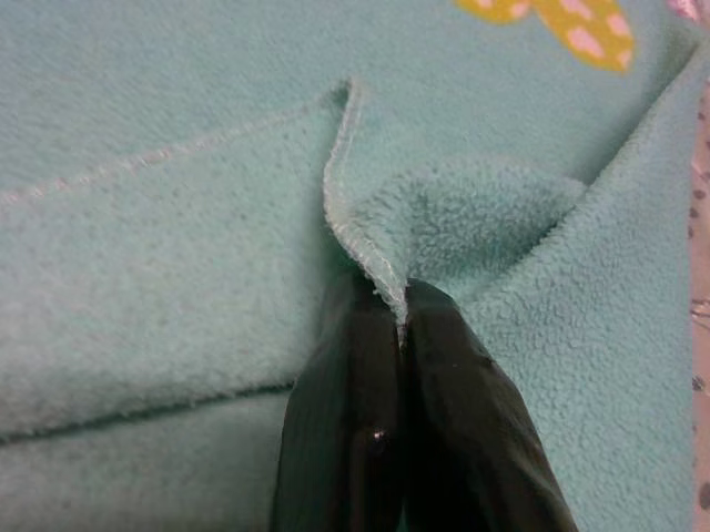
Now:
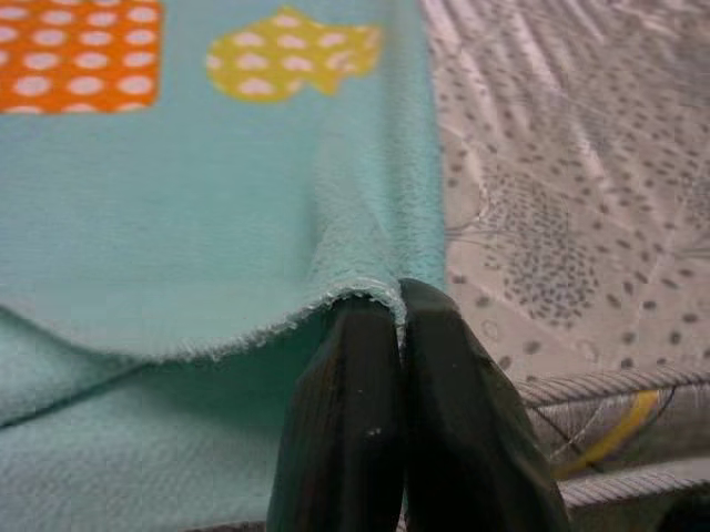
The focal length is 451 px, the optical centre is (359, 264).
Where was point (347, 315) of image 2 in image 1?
on the gripper
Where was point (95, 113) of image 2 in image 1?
out of view
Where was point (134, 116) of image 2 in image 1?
out of view
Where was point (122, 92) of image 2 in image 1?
out of view
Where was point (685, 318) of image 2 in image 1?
out of view
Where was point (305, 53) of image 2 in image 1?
out of view
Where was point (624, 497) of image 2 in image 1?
out of view
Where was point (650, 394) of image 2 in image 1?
out of view
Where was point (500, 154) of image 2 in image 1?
out of view
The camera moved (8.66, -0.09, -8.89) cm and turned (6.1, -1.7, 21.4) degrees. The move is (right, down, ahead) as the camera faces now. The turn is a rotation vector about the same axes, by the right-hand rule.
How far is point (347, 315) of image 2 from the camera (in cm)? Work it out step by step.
In image 1: it moves with the camera, so can't triangulate
Estimated depth ≈ 7.3 cm
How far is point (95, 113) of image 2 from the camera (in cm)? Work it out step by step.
In image 1: out of view, so can't triangulate
Estimated depth ≈ 25.9 cm
